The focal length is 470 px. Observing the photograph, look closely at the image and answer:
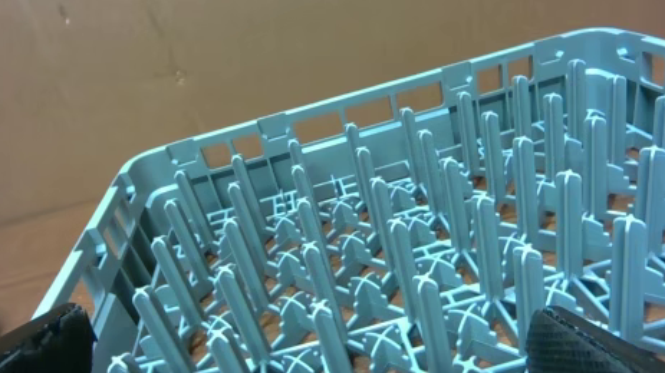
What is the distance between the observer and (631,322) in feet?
0.855

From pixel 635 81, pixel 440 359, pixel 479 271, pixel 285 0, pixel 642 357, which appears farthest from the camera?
pixel 285 0

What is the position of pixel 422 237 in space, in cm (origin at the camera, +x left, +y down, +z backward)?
(-7.4, 4.2, -39.2)

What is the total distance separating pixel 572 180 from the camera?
0.269 metres

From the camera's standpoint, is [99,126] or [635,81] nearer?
[635,81]

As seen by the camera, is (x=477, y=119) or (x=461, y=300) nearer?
(x=461, y=300)

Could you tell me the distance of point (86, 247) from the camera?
0.326 m

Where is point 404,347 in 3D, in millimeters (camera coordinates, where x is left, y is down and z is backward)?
(-44, 99, -295)

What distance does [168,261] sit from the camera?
328 millimetres

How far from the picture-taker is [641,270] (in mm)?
240

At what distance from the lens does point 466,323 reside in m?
0.280

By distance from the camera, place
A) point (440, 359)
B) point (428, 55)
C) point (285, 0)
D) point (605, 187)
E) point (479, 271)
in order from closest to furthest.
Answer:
1. point (440, 359)
2. point (479, 271)
3. point (605, 187)
4. point (285, 0)
5. point (428, 55)

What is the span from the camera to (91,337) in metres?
0.096

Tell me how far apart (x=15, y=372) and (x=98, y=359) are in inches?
10.05

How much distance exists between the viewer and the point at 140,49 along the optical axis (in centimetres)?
54.8

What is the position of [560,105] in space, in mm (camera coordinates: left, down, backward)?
(-200, -72, -414)

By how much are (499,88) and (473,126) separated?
5.8cm

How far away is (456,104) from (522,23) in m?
0.197

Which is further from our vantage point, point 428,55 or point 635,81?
point 428,55

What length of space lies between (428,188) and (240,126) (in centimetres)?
18.7

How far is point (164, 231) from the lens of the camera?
1.450 feet

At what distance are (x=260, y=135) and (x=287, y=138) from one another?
0.027 metres

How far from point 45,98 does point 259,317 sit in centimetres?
43.6
